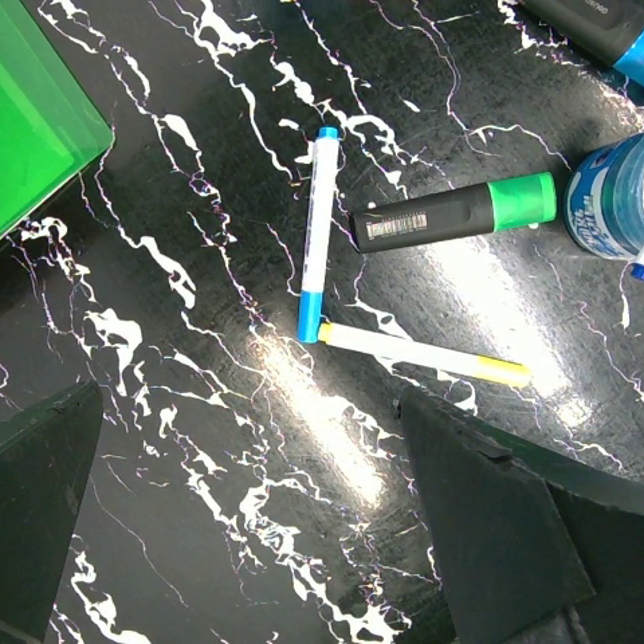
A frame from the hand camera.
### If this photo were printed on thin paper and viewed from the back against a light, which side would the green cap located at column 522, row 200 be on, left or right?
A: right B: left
B

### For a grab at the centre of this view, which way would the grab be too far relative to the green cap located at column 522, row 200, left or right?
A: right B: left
B

